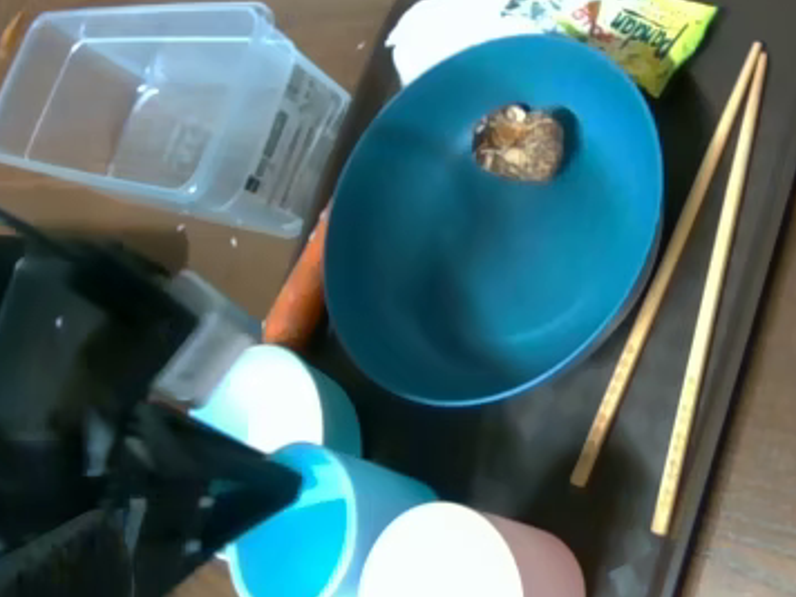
The blue plate @ column 484, row 264 is approximately 8 inches in width.
Measured from the camera, the blue plate @ column 484, row 264 is 16 inches away.
